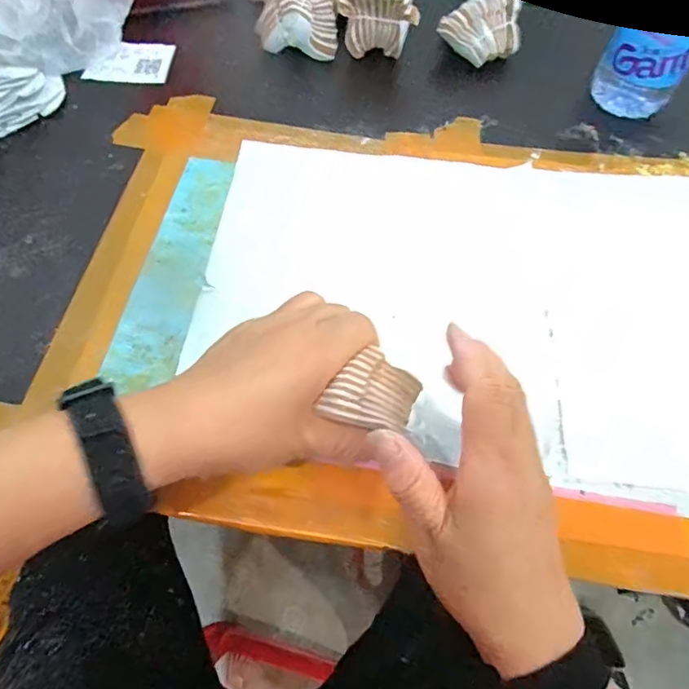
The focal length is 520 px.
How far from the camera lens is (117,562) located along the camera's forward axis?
0.500 metres

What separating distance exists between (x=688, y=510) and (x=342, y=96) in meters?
0.480

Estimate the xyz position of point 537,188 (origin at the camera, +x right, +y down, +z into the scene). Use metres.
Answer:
(0.163, -0.132, 0.441)

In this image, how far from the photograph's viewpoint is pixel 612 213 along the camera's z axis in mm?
431

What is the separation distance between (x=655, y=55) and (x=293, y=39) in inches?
12.80

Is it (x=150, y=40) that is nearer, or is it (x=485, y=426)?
(x=485, y=426)

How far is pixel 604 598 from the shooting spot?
3.175ft

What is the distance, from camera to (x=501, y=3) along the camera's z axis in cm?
49.6

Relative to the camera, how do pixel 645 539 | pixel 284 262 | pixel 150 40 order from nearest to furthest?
1. pixel 645 539
2. pixel 284 262
3. pixel 150 40

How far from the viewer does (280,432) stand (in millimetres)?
270

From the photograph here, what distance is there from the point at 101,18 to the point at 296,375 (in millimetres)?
445

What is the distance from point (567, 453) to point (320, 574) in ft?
2.450

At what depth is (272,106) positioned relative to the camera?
0.539 meters

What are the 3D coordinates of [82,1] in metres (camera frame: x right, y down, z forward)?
(-0.244, -0.320, 0.469)

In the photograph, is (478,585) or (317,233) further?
(317,233)

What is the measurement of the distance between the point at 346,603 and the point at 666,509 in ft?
2.435

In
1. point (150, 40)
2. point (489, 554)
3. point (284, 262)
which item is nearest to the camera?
point (489, 554)

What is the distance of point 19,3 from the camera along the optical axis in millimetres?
446

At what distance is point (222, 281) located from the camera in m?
0.390

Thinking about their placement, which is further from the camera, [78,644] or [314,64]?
[314,64]

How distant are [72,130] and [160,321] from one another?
8.93 inches

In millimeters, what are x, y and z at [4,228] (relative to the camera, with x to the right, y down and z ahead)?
(-274, -93, 407)

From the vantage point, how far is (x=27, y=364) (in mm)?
353
